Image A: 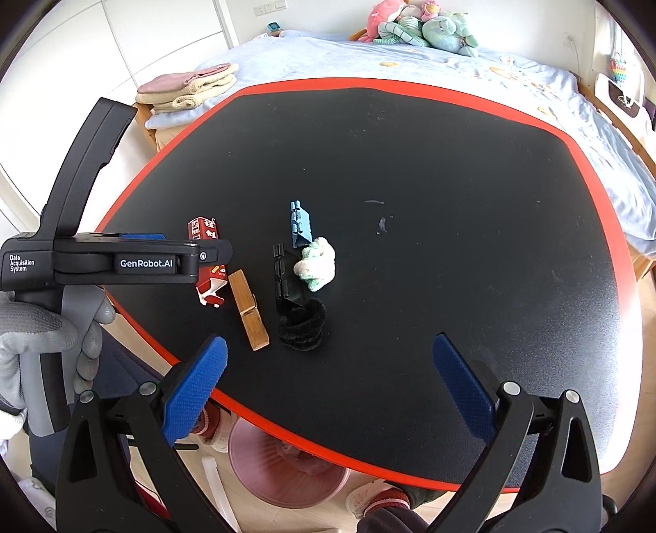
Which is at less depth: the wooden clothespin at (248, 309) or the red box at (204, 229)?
The wooden clothespin
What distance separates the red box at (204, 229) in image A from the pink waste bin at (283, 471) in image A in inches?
20.0 inches
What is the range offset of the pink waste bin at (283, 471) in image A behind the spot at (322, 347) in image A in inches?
9.8 inches
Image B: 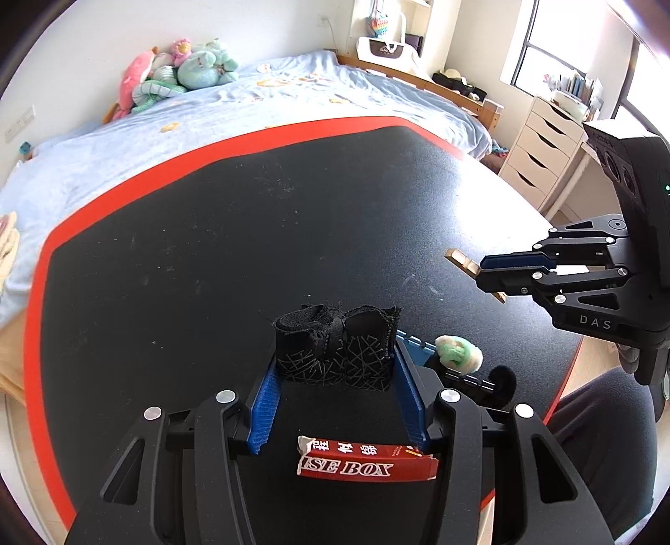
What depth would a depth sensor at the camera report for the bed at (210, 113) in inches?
22.2 inches
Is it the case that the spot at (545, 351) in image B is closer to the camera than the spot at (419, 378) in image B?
Nope
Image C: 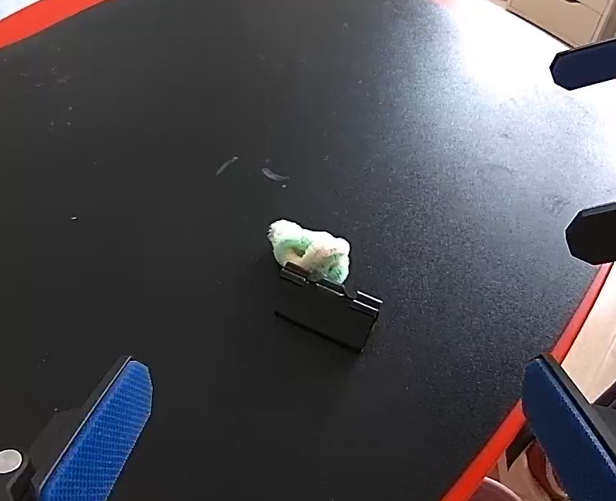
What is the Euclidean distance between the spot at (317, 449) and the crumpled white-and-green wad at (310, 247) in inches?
3.1 inches
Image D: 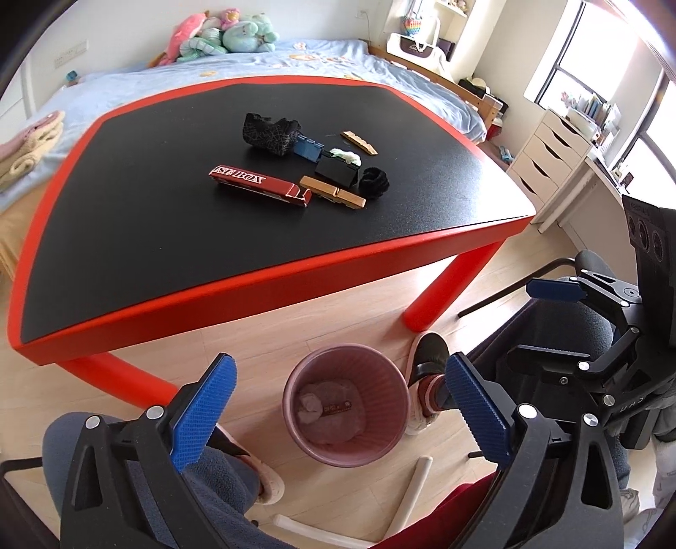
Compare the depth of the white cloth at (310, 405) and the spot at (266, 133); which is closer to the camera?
The spot at (266, 133)
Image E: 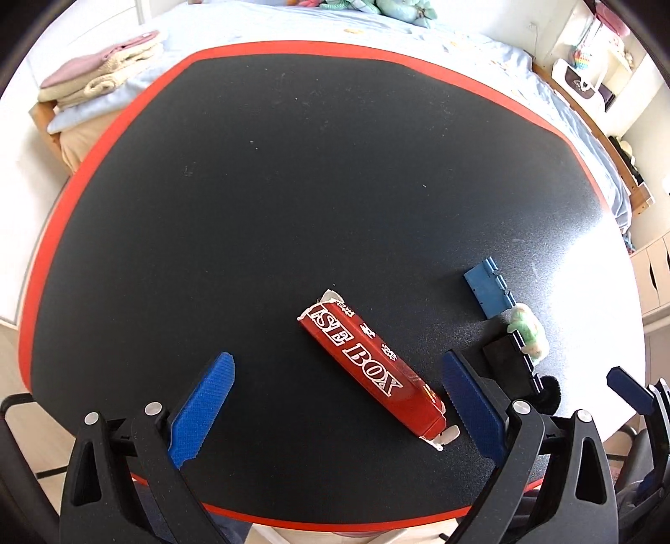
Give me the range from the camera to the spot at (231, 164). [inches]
6.0 inches
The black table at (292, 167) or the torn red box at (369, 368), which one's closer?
The torn red box
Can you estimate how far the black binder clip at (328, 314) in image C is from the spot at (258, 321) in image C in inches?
1.2 inches
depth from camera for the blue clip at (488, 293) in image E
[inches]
5.1 inches
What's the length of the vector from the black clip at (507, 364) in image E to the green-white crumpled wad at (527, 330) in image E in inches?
1.0 inches
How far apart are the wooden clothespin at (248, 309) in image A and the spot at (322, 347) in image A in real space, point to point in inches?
2.2 inches
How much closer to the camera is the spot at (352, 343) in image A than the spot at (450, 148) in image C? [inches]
4.1 inches
